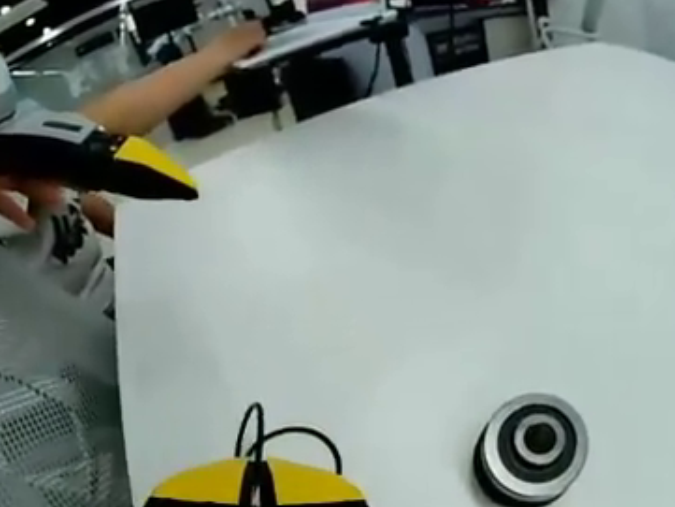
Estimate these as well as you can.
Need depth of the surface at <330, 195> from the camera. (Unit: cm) 32.2
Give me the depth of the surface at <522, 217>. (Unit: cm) 24.6
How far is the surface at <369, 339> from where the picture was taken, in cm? 19.4
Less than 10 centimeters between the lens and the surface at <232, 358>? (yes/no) No
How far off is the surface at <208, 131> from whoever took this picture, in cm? 299.7
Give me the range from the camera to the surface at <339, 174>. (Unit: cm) 34.9
